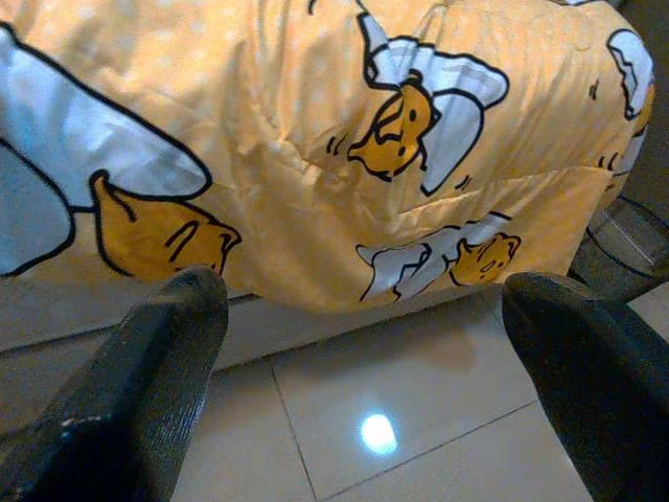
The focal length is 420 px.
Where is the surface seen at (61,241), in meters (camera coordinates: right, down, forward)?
(-0.229, -0.005, 0.354)

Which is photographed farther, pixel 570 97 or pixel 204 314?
pixel 570 97

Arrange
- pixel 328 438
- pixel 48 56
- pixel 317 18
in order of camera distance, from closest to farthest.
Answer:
pixel 48 56 < pixel 317 18 < pixel 328 438

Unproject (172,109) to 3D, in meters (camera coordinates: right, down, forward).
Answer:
(-0.128, -0.110, 0.336)

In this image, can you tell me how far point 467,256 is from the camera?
66.0cm

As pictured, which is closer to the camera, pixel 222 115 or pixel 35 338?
pixel 222 115

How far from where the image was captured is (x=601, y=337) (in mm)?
69

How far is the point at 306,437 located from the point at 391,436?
0.521 ft

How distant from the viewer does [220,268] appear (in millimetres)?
458

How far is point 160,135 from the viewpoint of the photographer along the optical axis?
0.341 metres

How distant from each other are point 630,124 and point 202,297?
707 millimetres

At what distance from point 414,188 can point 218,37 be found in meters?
0.246

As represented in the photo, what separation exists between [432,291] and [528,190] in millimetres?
223

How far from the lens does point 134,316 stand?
7.2 cm

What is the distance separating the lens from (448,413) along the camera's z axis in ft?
2.712

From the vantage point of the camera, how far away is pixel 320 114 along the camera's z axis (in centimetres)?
38.5

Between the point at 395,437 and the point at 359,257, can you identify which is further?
the point at 395,437

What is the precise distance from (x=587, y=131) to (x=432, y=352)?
51.1 cm

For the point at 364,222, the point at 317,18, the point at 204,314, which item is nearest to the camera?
the point at 204,314

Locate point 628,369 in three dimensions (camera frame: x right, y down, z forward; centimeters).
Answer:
(4.4, 1.8, 6.3)

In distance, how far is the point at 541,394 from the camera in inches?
3.49

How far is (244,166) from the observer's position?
1.259 ft

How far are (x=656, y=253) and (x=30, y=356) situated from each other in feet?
4.457
